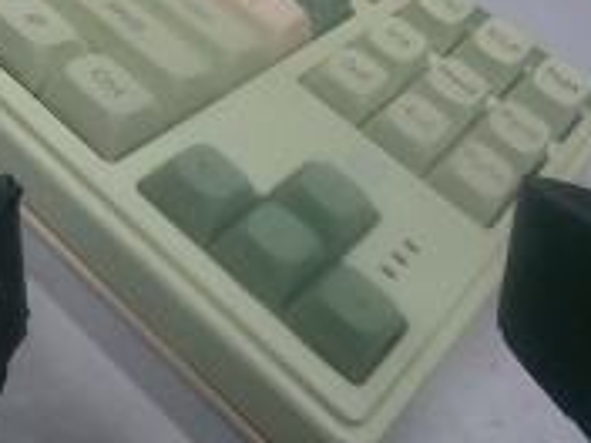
Operator: Looking at this photo, what's the depth of the arrow keys @ (277, 243) in millimetres? A rough figure will do. Tell me briefly.
Robot: From the viewpoint of this photo, the arrow keys @ (277, 243) is 140 mm away.
Operator: Depth reading at the spot at pixel (41, 256) in millimetres? A rough figure will do. Tell me briefly.
Robot: The spot at pixel (41, 256) is at a depth of 150 mm.
Operator: How far is the spot at pixel (367, 303) from where the picture was taken in millimetres? A rough figure will do. Tell me briefly.
Robot: The z-distance from the camera to the spot at pixel (367, 303) is 139 mm.
Operator: how far past the spot at pixel (38, 431) is the spot at pixel (441, 149), depth-wise
Give it in millimetres. A rough figure will do. Tell me briefly.
Robot: Depth-wise, the spot at pixel (441, 149) exceeds the spot at pixel (38, 431) by 52 mm.
